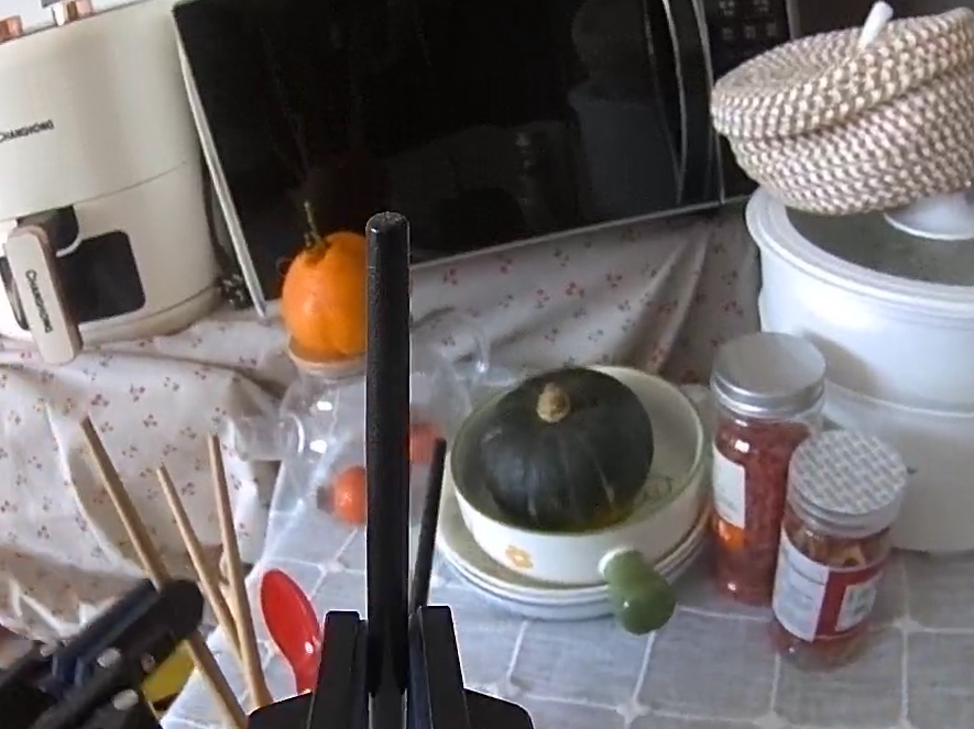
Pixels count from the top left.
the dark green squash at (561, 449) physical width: 103 mm.
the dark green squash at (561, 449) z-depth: 419 mm.
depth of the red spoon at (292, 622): 303 mm.
